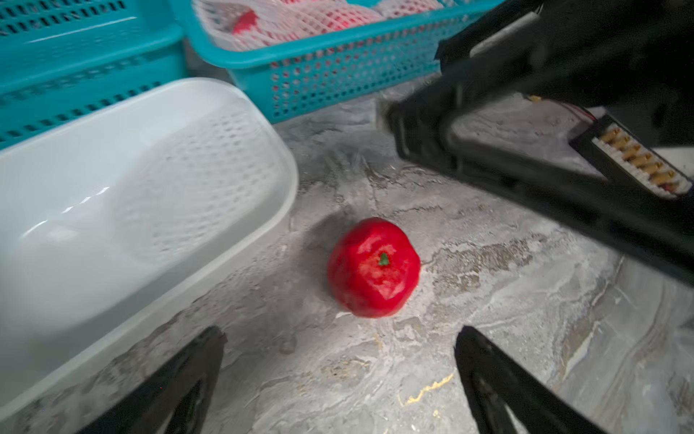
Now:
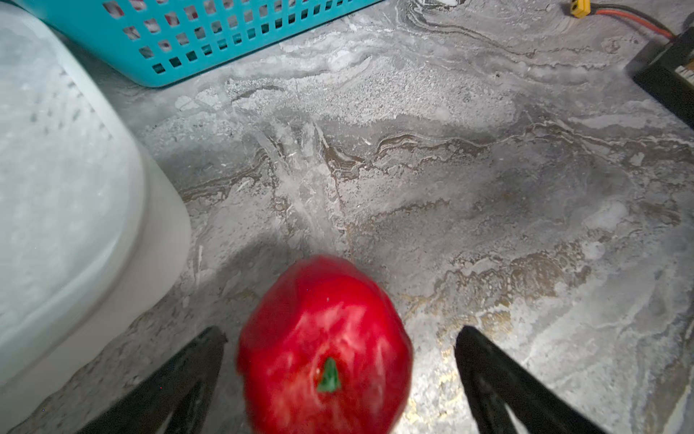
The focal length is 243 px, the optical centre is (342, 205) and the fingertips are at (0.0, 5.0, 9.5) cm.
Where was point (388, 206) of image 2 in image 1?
[404, 206]
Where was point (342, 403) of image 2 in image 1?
[389, 270]
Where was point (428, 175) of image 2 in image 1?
[430, 191]
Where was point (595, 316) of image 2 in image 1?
[534, 285]
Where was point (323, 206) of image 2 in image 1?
[365, 202]
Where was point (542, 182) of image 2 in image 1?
[503, 202]
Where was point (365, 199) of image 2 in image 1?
[390, 201]
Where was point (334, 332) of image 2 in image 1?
[385, 243]
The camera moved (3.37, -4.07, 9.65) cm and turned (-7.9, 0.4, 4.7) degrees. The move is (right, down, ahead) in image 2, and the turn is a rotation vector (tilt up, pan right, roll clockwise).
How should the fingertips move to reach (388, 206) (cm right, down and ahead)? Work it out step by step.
In image 1: (404, 206)
Lens distortion: small
With the camera's turn undone = (404, 206) rotated by (7.9, -0.4, -4.7) degrees = (401, 167)
Parallax in y = 167 − 206 = -39 px
Pixels from centre = 167 − 205 = -38 px
Depth = (focal length × move down − pixels from centre × move ahead) ÷ parallax = (243 × (-4.07) − (-38) × 9.65) ÷ (-39) = (-989.01 − (-366.7)) ÷ (-39) = -622.31 ÷ (-39) = 16.0 cm
Right of the camera = (x − centre x) × depth ÷ focal length = (388 − 342) × 16.0 ÷ 243 = 3.0 cm
Down from the camera = (y − centre y) × depth ÷ focal length = (206 − 205) × 16.0 ÷ 243 = 0.1 cm
Offset = (right, down, depth) − fingertips = (3.0, 0.1, 16.0) − (0.0, 5.0, 9.5) = (3.0, -4.9, 6.5) cm
Between the fingers? no
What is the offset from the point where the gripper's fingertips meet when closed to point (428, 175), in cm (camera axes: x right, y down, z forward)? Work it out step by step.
In image 1: (430, 191)
Lens distortion: small
With the camera's turn undone = (430, 191) rotated by (7.9, -0.4, -4.7) degrees = (427, 150)
Parallax in y = 150 − 175 = -25 px
Pixels from centre = 150 − 205 = -55 px
Depth = (focal length × move down − pixels from centre × move ahead) ÷ parallax = (243 × (-4.07) − (-55) × 9.65) ÷ (-25) = (-989.01 − (-530.75)) ÷ (-25) = -458.26 ÷ (-25) = 18.3 cm
Right of the camera ≈ 6.5 cm
Down from the camera ≈ -2.1 cm
Offset = (right, down, depth) − fingertips = (6.5, -2.1, 18.3) − (0.0, 5.0, 9.5) = (6.5, -7.1, 8.8) cm
Between the fingers? no
